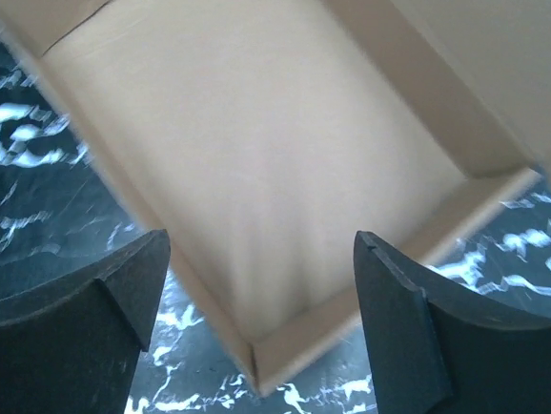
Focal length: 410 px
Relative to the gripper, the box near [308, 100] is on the right.
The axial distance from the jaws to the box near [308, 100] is 0.14 m.
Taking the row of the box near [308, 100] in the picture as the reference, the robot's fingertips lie below it.
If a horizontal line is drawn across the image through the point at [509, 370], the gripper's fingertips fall above it.
